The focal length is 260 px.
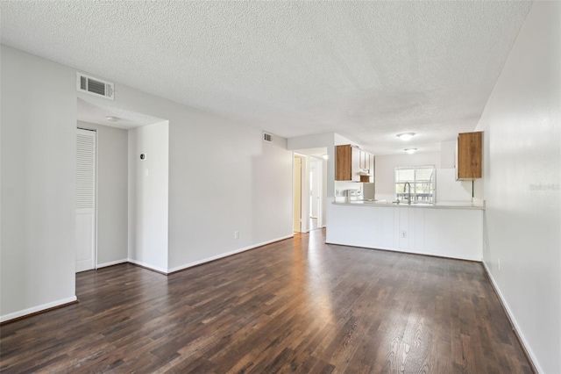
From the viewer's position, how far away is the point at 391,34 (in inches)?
87.4

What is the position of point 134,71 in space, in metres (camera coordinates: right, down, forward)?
(-1.67, -1.32, 2.94)

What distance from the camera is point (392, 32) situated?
2195mm

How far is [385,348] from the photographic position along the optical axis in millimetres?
2023

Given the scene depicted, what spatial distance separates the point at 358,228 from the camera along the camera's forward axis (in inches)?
223

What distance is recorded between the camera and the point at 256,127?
553cm

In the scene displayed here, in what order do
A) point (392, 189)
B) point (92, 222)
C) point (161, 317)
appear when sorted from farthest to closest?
point (392, 189), point (92, 222), point (161, 317)

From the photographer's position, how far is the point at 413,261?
4574mm

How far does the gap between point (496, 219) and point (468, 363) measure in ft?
6.59

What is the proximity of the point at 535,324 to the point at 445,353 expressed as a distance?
62 centimetres

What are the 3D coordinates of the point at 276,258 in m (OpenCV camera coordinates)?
(-0.07, 1.31, 4.71)

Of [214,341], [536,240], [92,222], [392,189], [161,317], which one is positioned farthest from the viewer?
[392,189]

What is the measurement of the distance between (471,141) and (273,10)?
384 cm

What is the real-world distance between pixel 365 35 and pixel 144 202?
395 cm

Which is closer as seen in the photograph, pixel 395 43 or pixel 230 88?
pixel 395 43

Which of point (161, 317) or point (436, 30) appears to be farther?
point (161, 317)

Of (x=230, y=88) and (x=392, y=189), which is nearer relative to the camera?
(x=230, y=88)

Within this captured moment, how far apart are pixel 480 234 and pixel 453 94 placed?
2.56 metres

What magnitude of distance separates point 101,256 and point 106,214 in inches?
27.2

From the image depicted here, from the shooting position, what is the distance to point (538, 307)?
5.68ft

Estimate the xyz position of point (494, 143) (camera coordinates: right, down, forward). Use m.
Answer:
(2.62, -0.53, 3.14)

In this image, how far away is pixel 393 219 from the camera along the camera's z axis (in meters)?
5.30

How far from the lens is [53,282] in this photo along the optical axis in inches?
107
